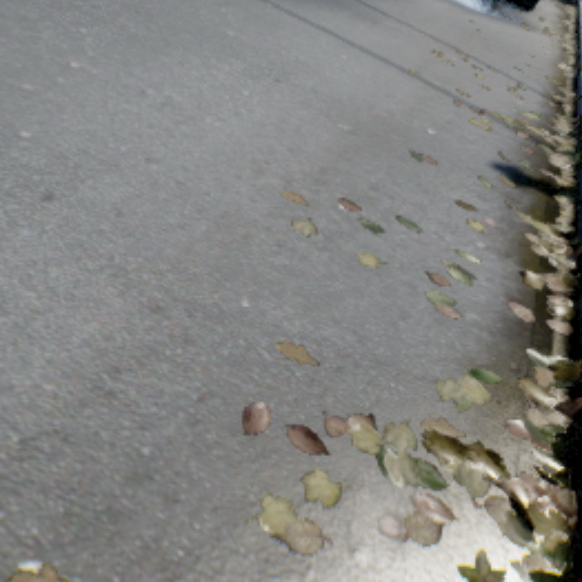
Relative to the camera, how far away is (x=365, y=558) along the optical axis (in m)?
2.51

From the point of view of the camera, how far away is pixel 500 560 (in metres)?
2.67

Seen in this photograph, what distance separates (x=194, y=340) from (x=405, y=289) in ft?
4.18

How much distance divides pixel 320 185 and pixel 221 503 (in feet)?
7.75

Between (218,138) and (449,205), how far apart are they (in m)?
1.63

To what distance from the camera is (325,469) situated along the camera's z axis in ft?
8.97

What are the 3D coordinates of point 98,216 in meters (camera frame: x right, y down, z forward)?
(-0.90, -0.38, 3.46)

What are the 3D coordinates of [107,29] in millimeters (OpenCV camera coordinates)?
(-1400, -2006, 5300)

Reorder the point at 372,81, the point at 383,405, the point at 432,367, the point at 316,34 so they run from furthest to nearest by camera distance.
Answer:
the point at 316,34
the point at 372,81
the point at 432,367
the point at 383,405

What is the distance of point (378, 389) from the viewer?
3.14 m

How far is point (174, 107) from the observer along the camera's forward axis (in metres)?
4.62

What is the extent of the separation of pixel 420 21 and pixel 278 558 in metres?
8.32

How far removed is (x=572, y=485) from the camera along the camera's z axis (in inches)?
117

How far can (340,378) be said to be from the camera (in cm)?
312

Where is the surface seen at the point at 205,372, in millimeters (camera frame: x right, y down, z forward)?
(-317, 283, 2916)

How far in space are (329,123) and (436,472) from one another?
10.2 feet

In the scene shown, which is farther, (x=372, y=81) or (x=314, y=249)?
(x=372, y=81)

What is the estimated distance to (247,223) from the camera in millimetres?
3823

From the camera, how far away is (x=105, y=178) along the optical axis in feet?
12.2

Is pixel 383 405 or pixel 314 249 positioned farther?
pixel 314 249

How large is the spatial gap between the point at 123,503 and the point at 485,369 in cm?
179

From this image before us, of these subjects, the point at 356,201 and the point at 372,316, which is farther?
the point at 356,201

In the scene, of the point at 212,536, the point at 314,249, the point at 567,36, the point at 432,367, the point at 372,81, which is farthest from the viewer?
the point at 567,36
